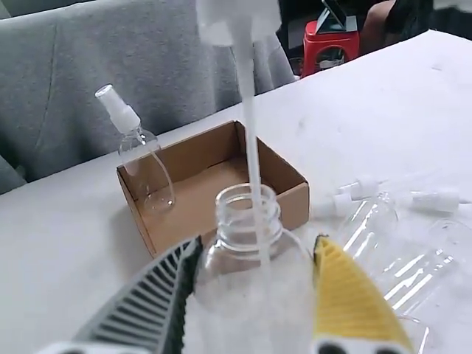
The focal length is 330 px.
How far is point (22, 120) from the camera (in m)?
0.440
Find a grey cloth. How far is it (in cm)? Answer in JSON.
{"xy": [140, 46], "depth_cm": 44.1}
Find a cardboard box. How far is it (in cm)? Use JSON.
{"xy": [205, 164], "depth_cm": 41.7}
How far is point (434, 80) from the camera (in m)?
0.491
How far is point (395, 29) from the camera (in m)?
1.138
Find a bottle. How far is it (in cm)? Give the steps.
Location: (140, 143)
Opposite edges: (119, 154), (157, 139)
Apparent span = √((157 − 119)² + (154 − 139)²) = 41 px
Physical span ≈ 4.0 cm
Depth = focal length × physical span / apparent span = 330 × 4.0 / 41 = 32.2 cm
